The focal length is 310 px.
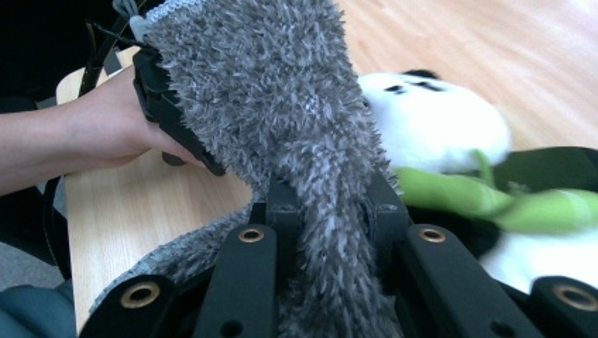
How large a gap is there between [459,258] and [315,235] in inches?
1.26

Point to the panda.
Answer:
(437, 120)

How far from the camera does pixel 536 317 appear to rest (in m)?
0.06

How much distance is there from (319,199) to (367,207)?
0.01 m

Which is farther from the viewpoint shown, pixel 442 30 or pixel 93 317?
pixel 442 30

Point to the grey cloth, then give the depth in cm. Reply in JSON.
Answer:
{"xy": [282, 106], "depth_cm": 8.9}

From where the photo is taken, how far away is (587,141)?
10.07 inches

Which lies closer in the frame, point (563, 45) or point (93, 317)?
point (93, 317)

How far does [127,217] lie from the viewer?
28.3cm

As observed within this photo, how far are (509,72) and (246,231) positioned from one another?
0.34 meters

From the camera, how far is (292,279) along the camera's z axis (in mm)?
79

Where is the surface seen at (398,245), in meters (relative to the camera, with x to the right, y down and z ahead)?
(0.024, 0.019, 0.074)

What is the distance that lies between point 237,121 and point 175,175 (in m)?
0.23

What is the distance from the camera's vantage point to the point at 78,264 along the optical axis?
269 millimetres

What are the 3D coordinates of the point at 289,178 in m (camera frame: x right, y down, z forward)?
(-0.002, 0.003, 0.086)

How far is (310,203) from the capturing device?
79 mm

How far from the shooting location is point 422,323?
0.06 metres

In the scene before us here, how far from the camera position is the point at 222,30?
93 millimetres

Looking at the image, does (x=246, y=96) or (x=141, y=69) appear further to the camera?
(x=141, y=69)
